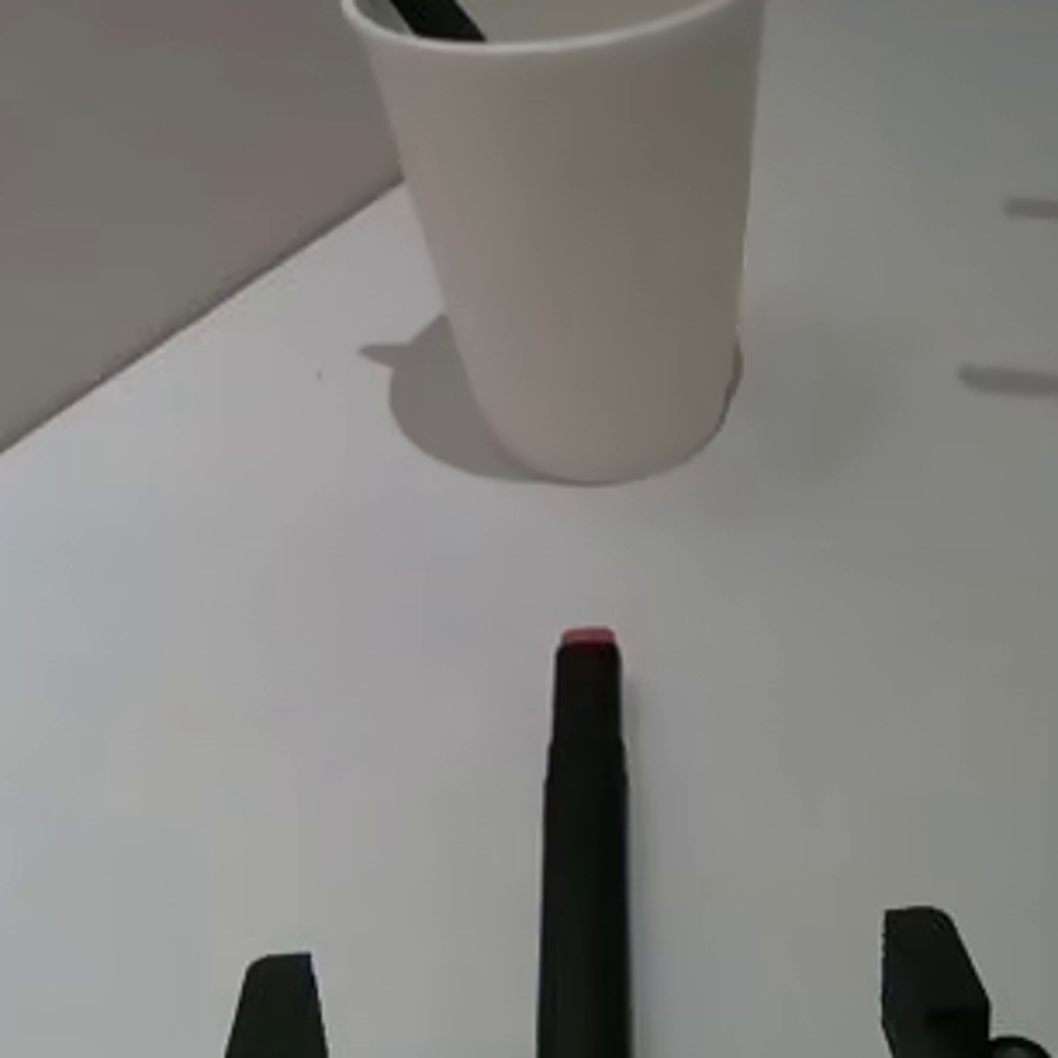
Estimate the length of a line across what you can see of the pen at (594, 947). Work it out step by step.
True span ≈ 1.5 cm
Edge pixels: (541, 947), (627, 947)
Apparent span = 627 − 541 = 86 px
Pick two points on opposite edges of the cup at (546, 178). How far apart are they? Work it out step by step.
True span ≈ 7.4 cm
Edge pixels: (401, 166), (746, 196)
Apparent span = √((746 − 401)² + (196 − 166)²) = 346 px
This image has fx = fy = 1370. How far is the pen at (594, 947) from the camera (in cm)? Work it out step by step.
Depth = focal length × true span ÷ apparent span = 1370 × 1.5 ÷ 86 = 23.9 cm
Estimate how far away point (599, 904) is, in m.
0.235
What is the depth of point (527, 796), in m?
0.269
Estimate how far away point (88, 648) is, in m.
0.306
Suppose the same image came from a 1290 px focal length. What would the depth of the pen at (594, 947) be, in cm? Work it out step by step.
Depth = focal length × true span ÷ apparent span = 1290 × 1.5 ÷ 86 = 22.5 cm
